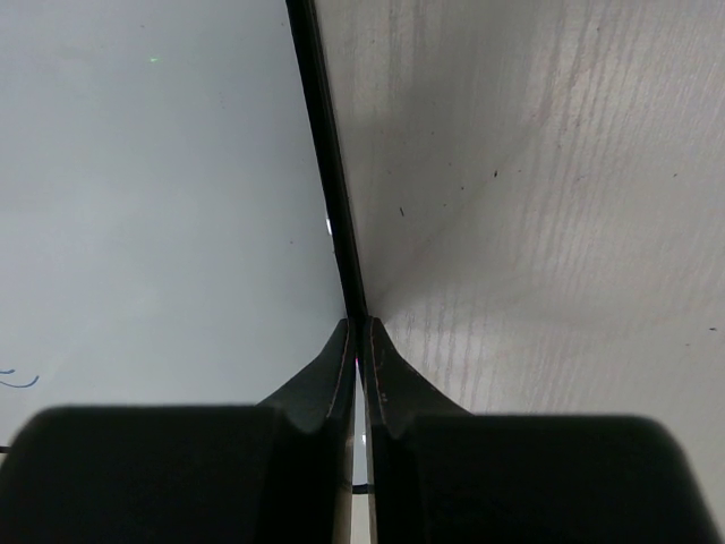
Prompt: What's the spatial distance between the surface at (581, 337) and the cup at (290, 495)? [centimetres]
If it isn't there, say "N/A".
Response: N/A

Prompt: Check whether the small blue stroke at (20, 387) lies at a greater depth than the surface at (590, 404). If it isn't there, say "N/A".
Response: Yes

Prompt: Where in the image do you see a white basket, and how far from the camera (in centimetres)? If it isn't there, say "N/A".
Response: N/A

Prompt: How much distance separates the camera from the surface at (282, 132)? [centimetres]
Response: Approx. 12.5 centimeters

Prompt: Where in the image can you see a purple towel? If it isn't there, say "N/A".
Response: N/A

